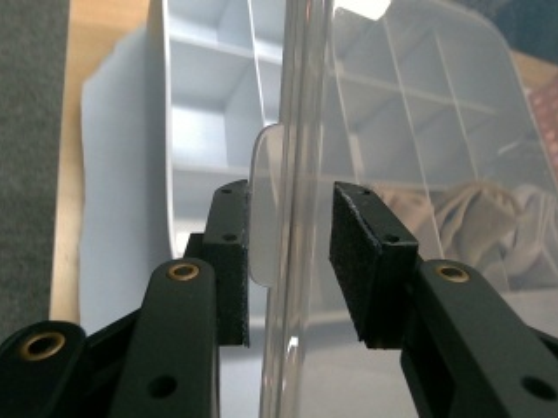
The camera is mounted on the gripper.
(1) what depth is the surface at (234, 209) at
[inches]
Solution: around 3.6 inches
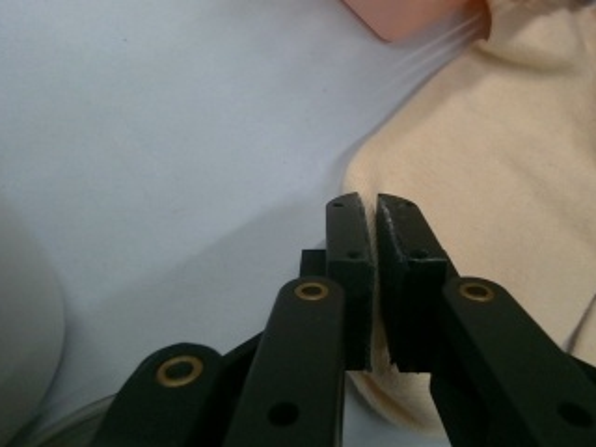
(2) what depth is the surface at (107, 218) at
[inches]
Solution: around 4.2 inches
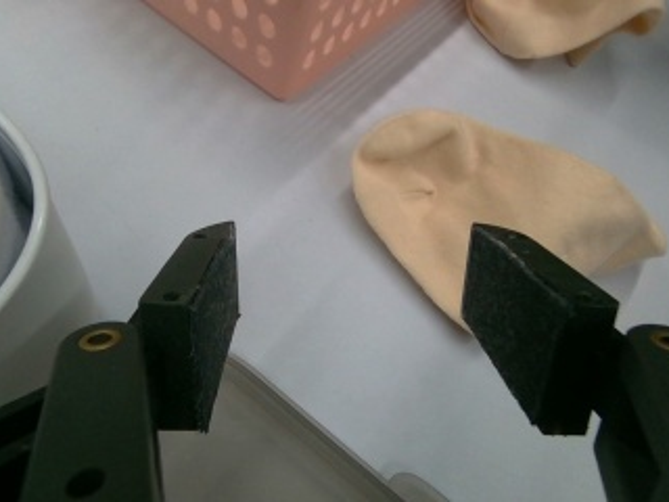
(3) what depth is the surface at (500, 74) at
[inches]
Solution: around 10.5 inches
